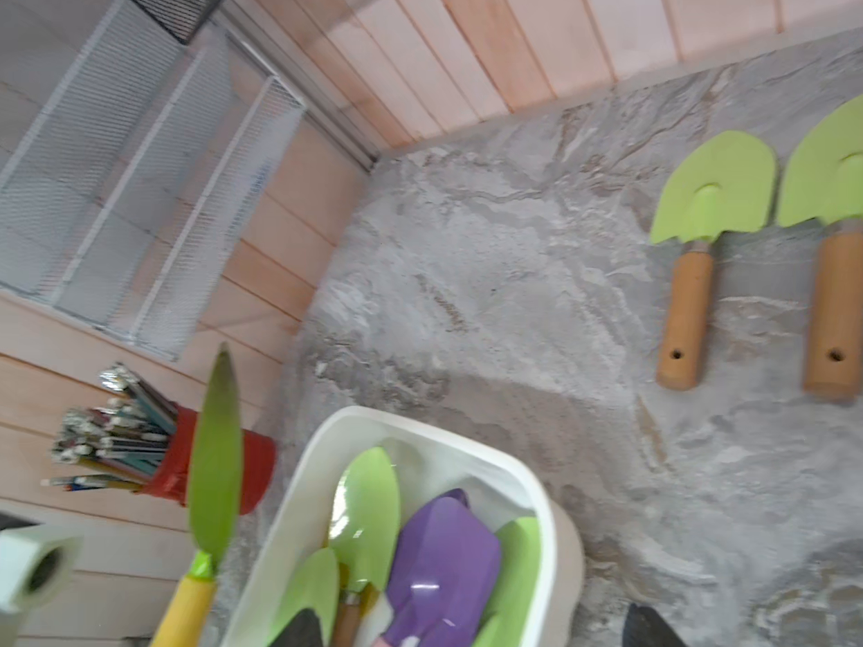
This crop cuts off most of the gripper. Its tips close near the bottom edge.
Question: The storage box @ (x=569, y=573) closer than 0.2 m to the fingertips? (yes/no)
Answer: Yes.

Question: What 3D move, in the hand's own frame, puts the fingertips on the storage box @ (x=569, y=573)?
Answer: Right 0.045 m, then down 0.107 m, then forward 0.109 m.

